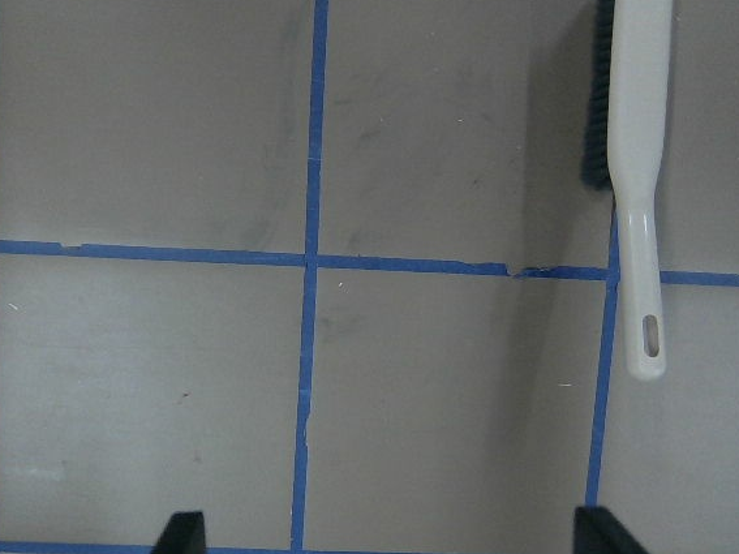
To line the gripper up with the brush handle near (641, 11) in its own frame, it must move 23.2 cm up.
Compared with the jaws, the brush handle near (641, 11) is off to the right.
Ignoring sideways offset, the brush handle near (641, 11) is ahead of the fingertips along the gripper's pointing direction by 26.5 cm.
